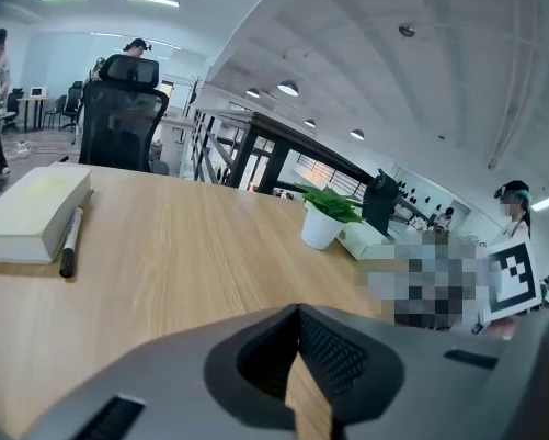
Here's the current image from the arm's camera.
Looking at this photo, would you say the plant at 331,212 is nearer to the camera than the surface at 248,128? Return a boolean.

True

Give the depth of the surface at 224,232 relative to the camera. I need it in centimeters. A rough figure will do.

33 cm

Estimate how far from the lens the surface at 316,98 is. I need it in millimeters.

5341 mm

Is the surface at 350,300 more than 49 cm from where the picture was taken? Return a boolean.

False

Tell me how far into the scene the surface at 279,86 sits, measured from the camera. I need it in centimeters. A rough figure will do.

333 cm

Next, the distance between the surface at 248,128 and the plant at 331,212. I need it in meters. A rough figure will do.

0.43 m

